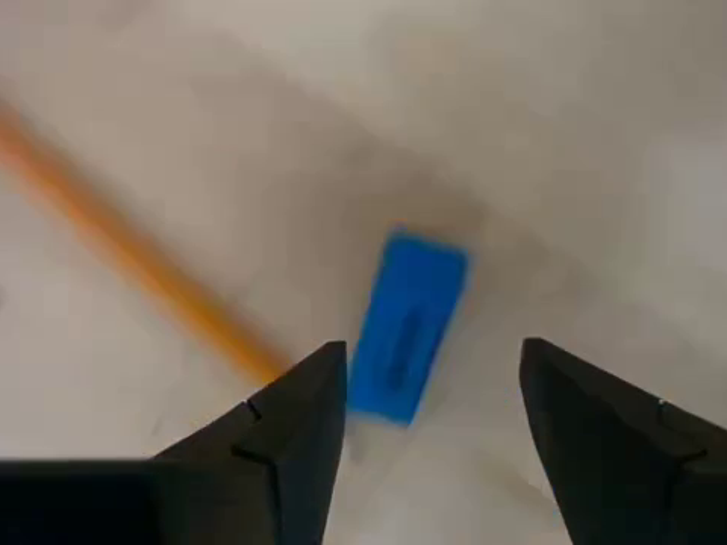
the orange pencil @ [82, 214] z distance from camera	14 centimeters
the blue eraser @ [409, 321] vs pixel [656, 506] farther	the blue eraser @ [409, 321]
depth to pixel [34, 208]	14 centimeters
